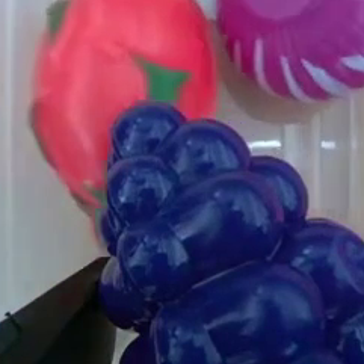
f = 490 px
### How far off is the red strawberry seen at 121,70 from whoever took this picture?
Roughly 11cm from the viewpoint.

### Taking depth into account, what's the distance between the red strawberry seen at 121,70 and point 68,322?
Just about 6cm.

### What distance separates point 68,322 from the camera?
Maybe 7cm.

